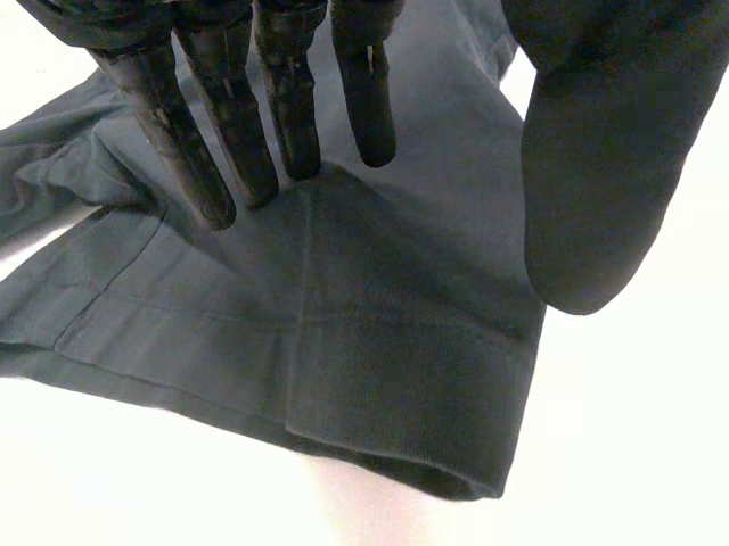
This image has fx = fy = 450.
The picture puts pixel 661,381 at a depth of 22 centimeters.
